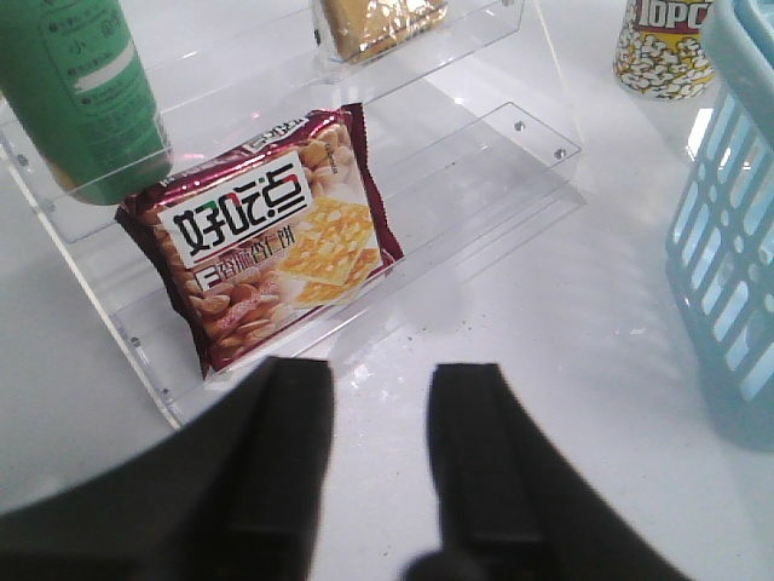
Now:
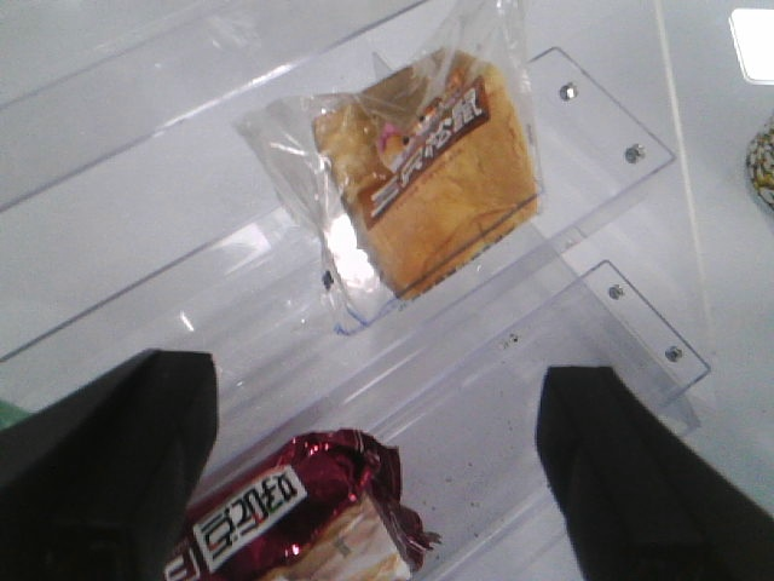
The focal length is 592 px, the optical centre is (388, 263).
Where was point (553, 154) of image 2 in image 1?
[478, 71]
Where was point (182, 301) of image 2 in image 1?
hidden
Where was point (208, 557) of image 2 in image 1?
[256, 151]
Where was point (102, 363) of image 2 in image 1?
hidden
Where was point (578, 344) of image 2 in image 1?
[499, 166]
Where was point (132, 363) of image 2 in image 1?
on the gripper
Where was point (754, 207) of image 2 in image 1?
[619, 89]
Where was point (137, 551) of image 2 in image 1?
on the gripper
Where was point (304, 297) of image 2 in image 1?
hidden
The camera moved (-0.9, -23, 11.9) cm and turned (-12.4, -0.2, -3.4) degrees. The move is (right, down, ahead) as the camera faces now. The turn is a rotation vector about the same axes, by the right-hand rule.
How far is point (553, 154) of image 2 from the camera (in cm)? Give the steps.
In image 1: (478, 71)
Lens distortion: small
Corrected for the turn = (478, 71) rotated by (12.4, 0.2, 3.4) degrees = (506, -77)
Disparity in y = -77 − 154 = -231 px
Pixels from centre = -77 − 263 = -340 px
Depth = (focal length × move down − pixels from centre × move ahead) / disparity = (592 × (-23) − (-340) × 11.9) / (-231) = (-13616 − (-4046)) / (-231) = -9570 / (-231) = 41.4 cm
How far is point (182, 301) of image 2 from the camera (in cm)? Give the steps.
In image 1: hidden, so can't triangulate
Depth by eye ≈ 35.9 cm
